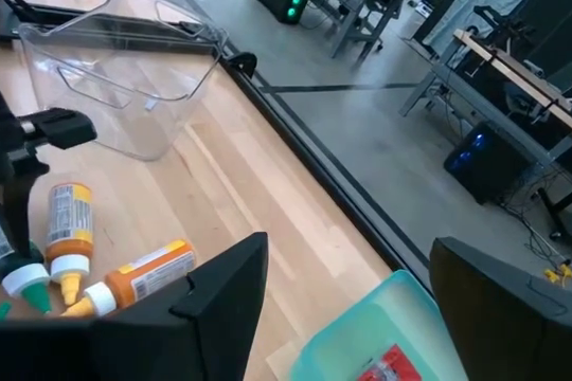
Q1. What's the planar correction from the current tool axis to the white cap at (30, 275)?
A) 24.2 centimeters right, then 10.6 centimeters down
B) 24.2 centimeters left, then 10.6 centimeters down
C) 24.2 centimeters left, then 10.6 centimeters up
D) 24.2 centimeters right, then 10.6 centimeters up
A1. B)

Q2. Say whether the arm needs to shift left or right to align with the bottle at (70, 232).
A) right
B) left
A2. B)

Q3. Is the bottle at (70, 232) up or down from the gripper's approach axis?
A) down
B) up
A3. A)

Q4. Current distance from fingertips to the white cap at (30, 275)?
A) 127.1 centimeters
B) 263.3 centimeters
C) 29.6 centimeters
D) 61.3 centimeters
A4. C)

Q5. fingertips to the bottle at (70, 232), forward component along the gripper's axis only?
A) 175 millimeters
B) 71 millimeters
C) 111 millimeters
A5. A)

